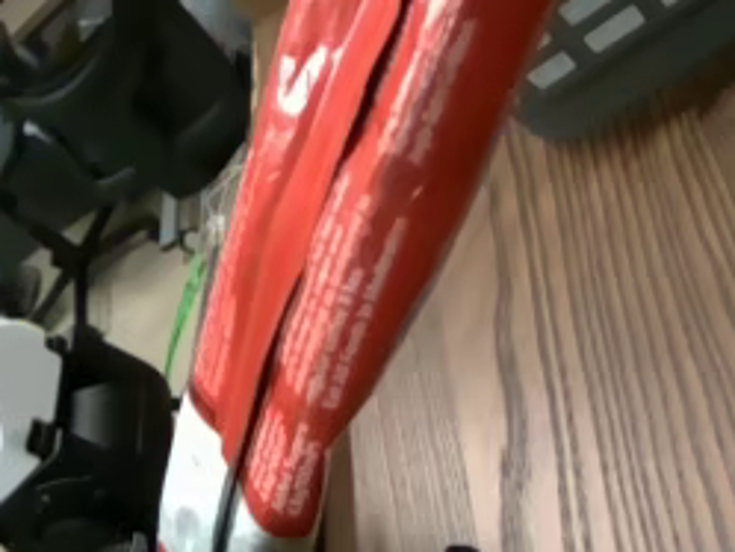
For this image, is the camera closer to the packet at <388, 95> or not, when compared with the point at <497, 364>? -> yes
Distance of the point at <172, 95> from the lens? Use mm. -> The point at <172, 95> lies at roughly 1578 millimetres from the camera.
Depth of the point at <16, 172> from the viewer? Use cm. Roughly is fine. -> The depth of the point at <16, 172> is 245 centimetres.
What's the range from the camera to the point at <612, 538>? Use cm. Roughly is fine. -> The range from the camera to the point at <612, 538> is 37 centimetres.
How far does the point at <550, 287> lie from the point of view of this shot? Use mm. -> Seen from the camera, the point at <550, 287> lies at a depth of 459 millimetres.
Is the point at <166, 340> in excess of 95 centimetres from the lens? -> yes
